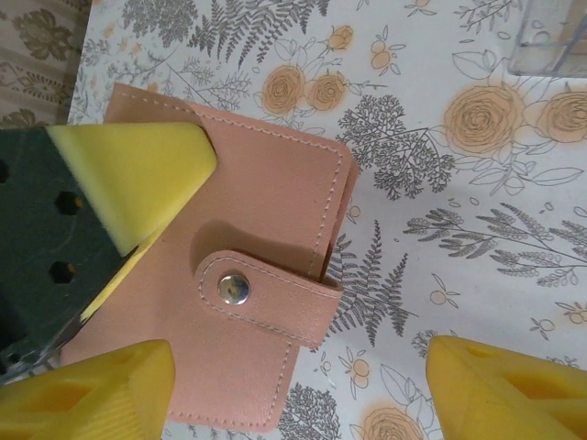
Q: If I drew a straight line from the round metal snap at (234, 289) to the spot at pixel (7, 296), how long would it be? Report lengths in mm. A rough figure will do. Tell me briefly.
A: Roughly 56mm in a straight line.
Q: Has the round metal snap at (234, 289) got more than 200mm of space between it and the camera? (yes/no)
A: no
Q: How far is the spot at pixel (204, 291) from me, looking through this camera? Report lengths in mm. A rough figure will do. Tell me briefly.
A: I'd estimate 111mm.
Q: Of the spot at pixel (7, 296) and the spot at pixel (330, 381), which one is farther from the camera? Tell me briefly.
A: That would be the spot at pixel (330, 381).
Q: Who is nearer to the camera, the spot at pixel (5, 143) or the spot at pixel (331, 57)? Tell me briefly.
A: Pretty sure it's the spot at pixel (5, 143).
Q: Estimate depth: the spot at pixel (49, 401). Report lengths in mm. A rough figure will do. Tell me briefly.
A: I'd say 69mm.
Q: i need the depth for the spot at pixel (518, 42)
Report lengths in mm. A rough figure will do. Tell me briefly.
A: 193mm or so.
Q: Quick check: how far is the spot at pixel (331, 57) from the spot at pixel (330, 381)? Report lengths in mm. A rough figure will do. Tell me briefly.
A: About 226mm.
